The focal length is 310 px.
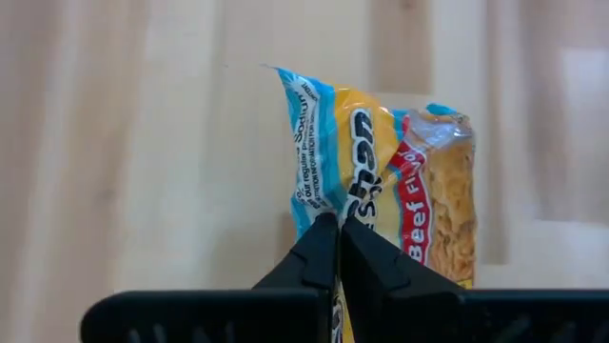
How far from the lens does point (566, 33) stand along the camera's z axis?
204mm

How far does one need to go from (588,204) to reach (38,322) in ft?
1.054

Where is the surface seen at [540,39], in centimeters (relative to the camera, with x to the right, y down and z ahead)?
(15.4, -8.9, 20.2)

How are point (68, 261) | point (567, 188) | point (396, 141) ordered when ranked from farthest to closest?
point (567, 188) > point (68, 261) > point (396, 141)

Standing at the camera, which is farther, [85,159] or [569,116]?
[569,116]

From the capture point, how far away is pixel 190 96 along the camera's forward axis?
18.1 cm

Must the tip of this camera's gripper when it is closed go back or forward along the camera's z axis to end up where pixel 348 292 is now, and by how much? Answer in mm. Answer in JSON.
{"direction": "back", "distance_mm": 21}

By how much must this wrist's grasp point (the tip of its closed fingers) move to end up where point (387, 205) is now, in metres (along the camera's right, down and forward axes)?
(0.022, -0.007, 0.013)

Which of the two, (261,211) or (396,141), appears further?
(261,211)

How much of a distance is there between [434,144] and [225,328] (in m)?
0.119

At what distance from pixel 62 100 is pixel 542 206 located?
0.958ft

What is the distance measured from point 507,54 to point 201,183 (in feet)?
0.687

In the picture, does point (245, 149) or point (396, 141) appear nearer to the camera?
point (396, 141)

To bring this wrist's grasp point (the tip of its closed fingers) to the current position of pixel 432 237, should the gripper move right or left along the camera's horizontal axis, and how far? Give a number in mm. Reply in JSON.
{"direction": "right", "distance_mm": 44}

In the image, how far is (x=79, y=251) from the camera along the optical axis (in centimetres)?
16.5

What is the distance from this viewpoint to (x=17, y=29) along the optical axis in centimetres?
17.9

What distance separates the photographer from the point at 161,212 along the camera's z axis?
0.171m

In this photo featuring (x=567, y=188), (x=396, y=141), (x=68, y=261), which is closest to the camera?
(x=396, y=141)

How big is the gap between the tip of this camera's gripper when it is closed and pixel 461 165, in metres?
0.069

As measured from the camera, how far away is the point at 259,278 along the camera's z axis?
17.0cm

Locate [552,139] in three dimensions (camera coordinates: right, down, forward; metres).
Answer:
(0.155, -0.022, 0.193)

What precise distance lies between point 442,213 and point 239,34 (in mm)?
154

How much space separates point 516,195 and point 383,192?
0.118 metres

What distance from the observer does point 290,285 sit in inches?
2.34

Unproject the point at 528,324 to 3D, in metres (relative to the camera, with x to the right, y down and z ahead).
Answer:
(0.026, 0.018, 0.036)

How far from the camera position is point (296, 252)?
0.075 metres

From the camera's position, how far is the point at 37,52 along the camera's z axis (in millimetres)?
178
